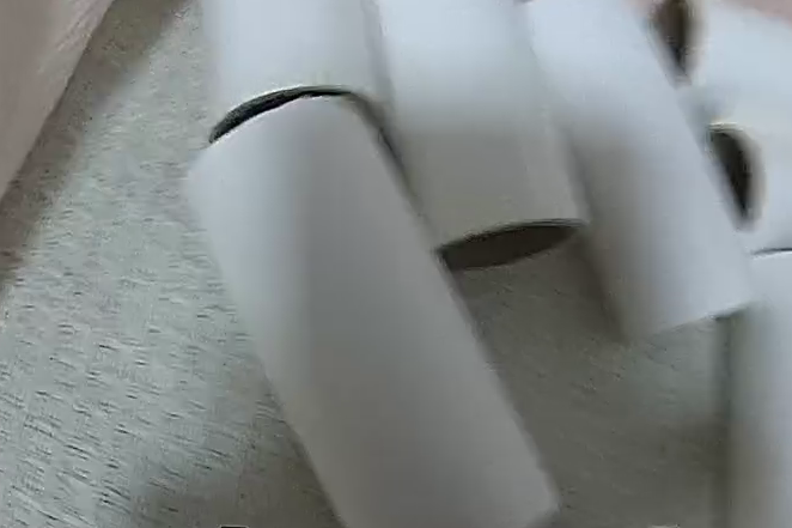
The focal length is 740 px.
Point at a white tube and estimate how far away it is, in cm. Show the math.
Position in the image: (378, 370)
Opposite edges: (271, 386), (454, 294)
Size in the image = sqrt((454 - 271)^2 + (386 - 294)^2) = 205 px
Physical size: about 4.4 cm
Depth = focal length * physical size / size in the image = 740 * 4.4 / 205 = 15.9 cm
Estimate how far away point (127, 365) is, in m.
0.156
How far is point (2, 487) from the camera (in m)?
0.137
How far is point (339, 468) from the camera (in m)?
0.151
